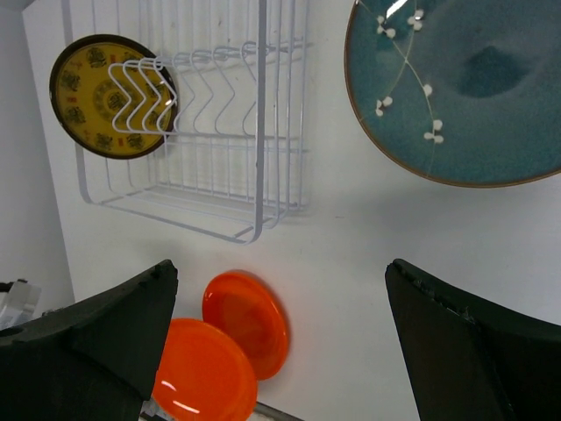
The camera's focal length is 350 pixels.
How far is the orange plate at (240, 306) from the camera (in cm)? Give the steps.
True size ≈ 14.4 cm
Opposite edges: (213, 279), (285, 358)
Size in pixels = sqrt((285 - 213)^2 + (358 - 279)^2) = 107 px
Distance = focal length * true size / size in pixels = 350 * 14.4 / 107 = 47.1 cm
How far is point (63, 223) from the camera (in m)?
0.760
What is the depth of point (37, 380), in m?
0.065
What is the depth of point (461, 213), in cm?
29.9
